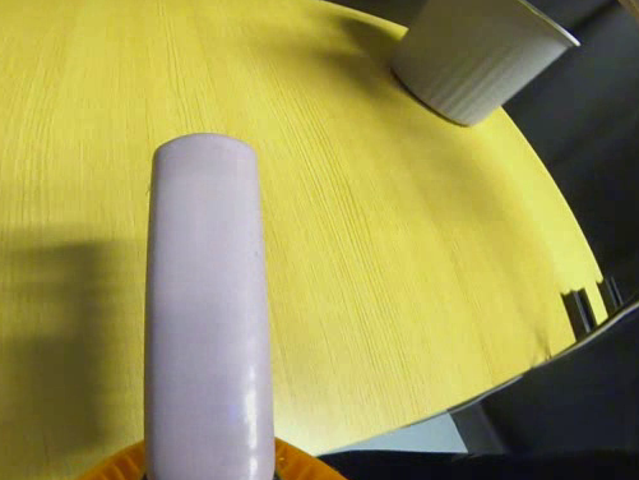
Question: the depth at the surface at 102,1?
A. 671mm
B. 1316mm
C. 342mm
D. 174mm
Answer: C. 342mm

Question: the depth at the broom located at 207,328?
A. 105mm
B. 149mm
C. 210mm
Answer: A. 105mm

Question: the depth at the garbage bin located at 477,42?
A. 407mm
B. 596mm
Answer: A. 407mm

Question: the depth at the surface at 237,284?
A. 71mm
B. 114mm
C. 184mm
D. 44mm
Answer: B. 114mm

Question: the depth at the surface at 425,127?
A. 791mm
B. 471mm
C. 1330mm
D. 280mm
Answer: B. 471mm

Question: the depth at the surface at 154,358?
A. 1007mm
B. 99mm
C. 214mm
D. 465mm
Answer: B. 99mm

